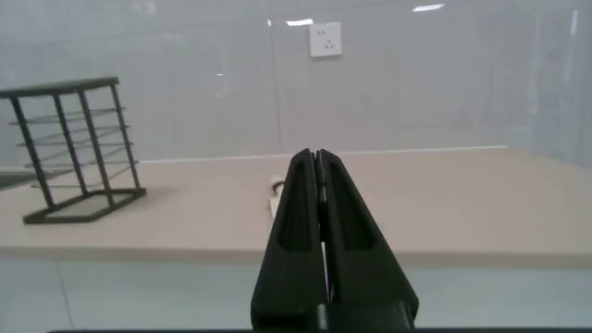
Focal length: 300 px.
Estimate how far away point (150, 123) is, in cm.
97.0
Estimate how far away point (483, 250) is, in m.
0.317
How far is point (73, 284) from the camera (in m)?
0.403
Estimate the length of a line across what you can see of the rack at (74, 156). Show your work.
Actual size ≈ 22.1 cm
Opposite edges: (61, 81), (87, 221)
Size in pixels = √((87 - 61)² + (221 - 81)²) = 142 px
